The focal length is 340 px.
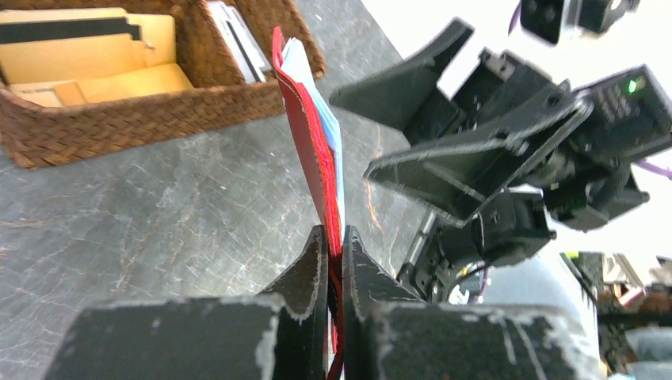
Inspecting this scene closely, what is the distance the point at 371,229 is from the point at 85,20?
13.42 inches

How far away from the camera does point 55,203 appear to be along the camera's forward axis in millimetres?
238

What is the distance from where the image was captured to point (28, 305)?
0.214 metres

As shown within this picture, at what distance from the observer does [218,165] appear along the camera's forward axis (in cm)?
32.9

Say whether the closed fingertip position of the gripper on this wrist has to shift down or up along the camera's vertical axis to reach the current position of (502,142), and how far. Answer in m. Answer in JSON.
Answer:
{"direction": "up", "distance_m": 0.046}

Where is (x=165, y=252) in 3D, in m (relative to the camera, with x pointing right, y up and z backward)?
(-0.142, -0.049, -0.273)

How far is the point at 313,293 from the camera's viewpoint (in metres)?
0.078

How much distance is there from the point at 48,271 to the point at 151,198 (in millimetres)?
83

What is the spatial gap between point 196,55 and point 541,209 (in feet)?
1.354

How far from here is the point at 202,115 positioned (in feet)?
0.950

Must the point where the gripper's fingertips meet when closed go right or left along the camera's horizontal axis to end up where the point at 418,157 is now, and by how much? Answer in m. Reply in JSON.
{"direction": "right", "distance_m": 0.047}

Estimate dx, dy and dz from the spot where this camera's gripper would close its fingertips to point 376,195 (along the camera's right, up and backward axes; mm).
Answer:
(48, 13, -313)

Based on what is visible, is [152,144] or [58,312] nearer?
[58,312]

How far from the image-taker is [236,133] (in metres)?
0.354

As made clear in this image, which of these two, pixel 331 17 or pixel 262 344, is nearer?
pixel 262 344

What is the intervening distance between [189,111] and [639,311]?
3.629 m

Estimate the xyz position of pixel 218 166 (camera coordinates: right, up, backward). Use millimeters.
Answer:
(-118, 23, -328)

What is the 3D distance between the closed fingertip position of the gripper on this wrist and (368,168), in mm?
64

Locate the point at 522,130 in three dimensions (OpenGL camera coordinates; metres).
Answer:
(0.101, 0.034, -0.190)

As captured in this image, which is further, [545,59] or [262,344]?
[545,59]

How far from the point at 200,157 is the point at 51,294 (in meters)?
0.152

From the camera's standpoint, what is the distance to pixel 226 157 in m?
0.337

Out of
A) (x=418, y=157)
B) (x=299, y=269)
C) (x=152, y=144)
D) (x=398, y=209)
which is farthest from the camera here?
(x=398, y=209)

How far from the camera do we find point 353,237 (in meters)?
0.124

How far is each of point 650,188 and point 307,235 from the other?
34.4 cm

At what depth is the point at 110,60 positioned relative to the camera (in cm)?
27.2

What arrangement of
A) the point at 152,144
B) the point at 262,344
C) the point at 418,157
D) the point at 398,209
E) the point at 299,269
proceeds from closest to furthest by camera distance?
1. the point at 262,344
2. the point at 299,269
3. the point at 418,157
4. the point at 152,144
5. the point at 398,209
